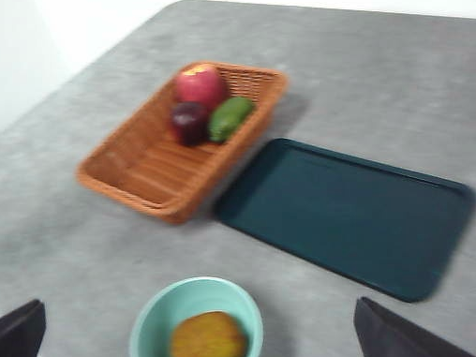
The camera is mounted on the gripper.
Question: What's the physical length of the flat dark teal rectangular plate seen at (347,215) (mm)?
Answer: 263 mm

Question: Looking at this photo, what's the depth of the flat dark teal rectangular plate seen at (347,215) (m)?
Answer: 0.486 m

